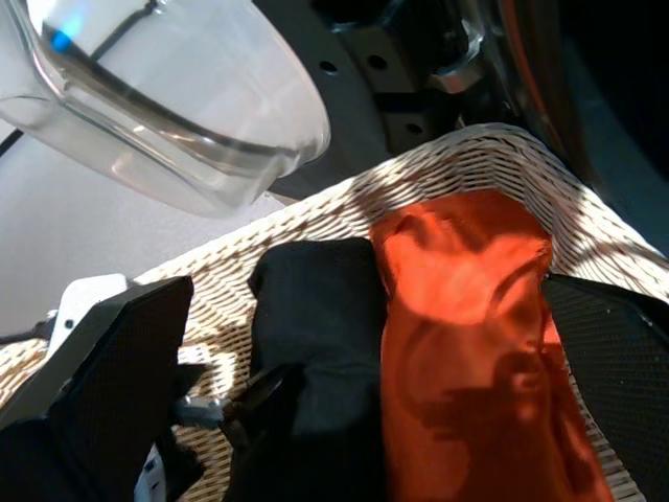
[request] Distance of point (83, 479) relative to point (353, 174), in millimeters?
[reply] 272 millimeters.
[request] Could you work out the distance between point (630, 218) and point (303, 250), in millimeters?
[reply] 171 millimeters.
[request] I need to know if point (434, 195) is closer than 500 millimeters to the camera.
[reply] Yep.
[request] Estimate the distance between the camera and point (353, 174). Use millimeters.
[reply] 312 millimeters.
[request] Find the distance between point (158, 398) and the camera. Use millimeters.
[reply] 86 millimeters.
